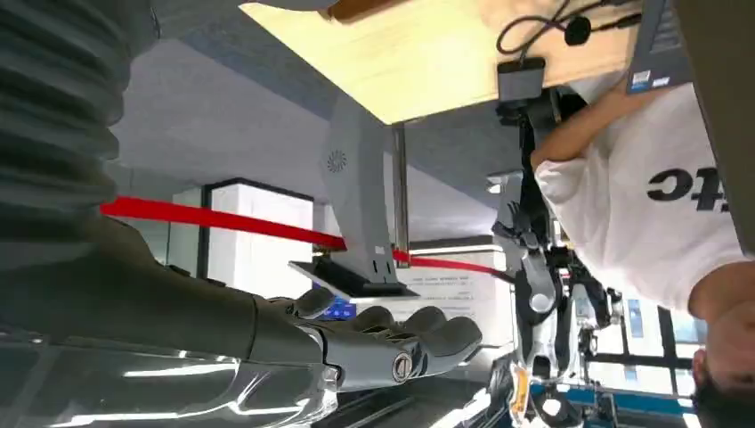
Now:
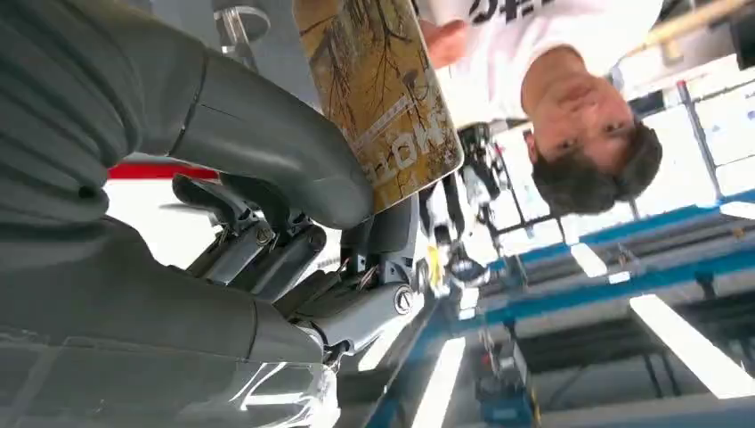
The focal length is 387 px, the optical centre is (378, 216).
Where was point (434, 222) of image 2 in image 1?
[537, 352]
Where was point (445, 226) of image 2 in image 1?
[548, 359]
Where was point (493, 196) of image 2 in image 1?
[601, 324]
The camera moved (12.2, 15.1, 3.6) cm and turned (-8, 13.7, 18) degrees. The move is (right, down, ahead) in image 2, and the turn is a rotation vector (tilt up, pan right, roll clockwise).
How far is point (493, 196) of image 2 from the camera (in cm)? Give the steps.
Same point in image 1: (601, 324)
Lens distortion: small
Corrected for the turn = (601, 324) rotated by (8, -13.7, -18) degrees = (501, 209)
Disparity in y = 209 - 196 = 13 px
Pixels from centre = 209 - 216 = -7 px
Depth = (focal length * move down - pixels from centre * move ahead) / disparity = (387 * 15.1 - (-7) * 3.6) / 13 = (5843.7 - (-25.2)) / 13 = 5868.9 / 13 = 451.5 cm
